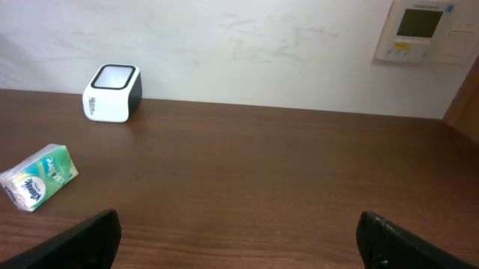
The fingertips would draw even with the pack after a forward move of 169 mm.
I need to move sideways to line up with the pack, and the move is 240 mm to the left.
